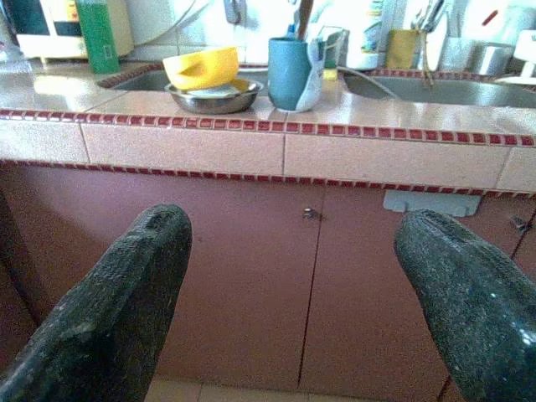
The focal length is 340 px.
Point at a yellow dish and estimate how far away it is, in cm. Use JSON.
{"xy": [207, 69], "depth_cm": 44.9}
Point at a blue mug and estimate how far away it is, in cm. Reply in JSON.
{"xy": [295, 59], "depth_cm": 44.2}
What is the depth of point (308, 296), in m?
0.666
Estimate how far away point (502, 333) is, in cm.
6.1
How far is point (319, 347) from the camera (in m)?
0.751
